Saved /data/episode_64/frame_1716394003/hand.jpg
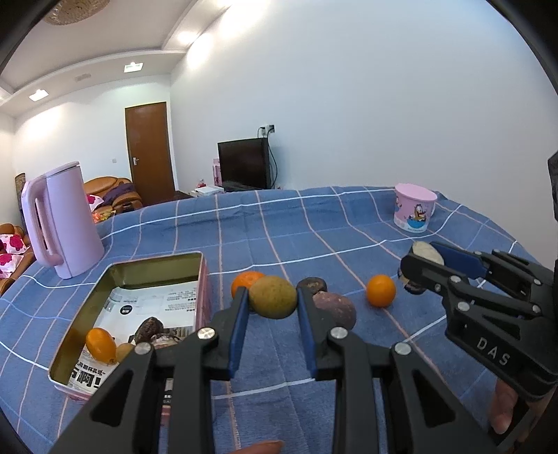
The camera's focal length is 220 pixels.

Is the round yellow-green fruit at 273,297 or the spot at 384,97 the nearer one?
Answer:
The round yellow-green fruit at 273,297.
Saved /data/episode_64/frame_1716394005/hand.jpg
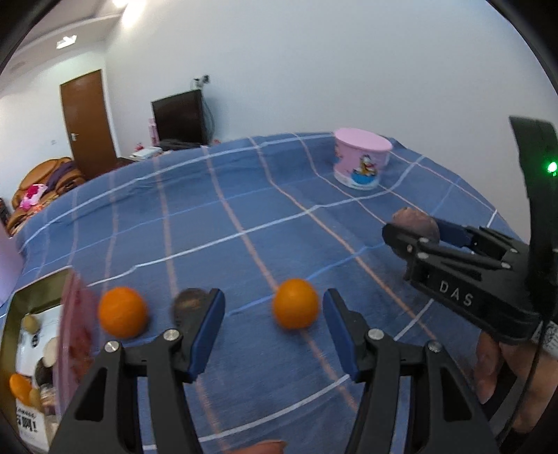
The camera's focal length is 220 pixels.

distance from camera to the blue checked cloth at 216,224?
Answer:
261 mm.
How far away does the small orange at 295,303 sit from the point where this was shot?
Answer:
144 mm.
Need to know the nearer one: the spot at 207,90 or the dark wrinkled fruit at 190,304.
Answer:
The dark wrinkled fruit at 190,304.
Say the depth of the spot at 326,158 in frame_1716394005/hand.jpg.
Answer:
380 mm.
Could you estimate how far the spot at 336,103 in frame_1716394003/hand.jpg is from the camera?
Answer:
1092 mm.
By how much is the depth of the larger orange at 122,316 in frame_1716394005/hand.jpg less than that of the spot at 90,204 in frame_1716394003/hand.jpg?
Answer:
2152 mm.
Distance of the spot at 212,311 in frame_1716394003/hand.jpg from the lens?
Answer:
224 mm.
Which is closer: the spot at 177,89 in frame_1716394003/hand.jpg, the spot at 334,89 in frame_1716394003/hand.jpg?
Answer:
The spot at 334,89 in frame_1716394003/hand.jpg.
